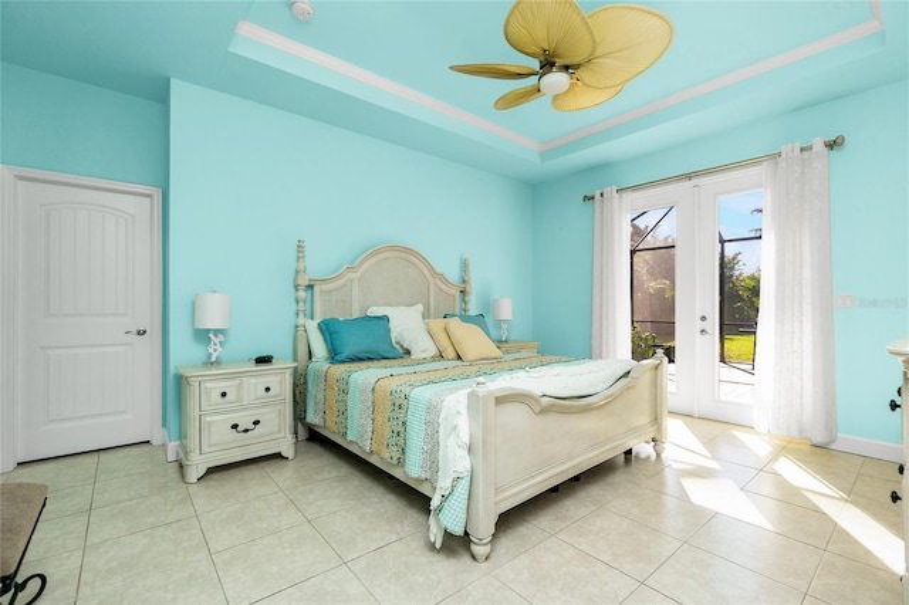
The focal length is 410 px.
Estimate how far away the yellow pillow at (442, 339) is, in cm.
356.3
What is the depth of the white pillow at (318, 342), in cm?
335.2
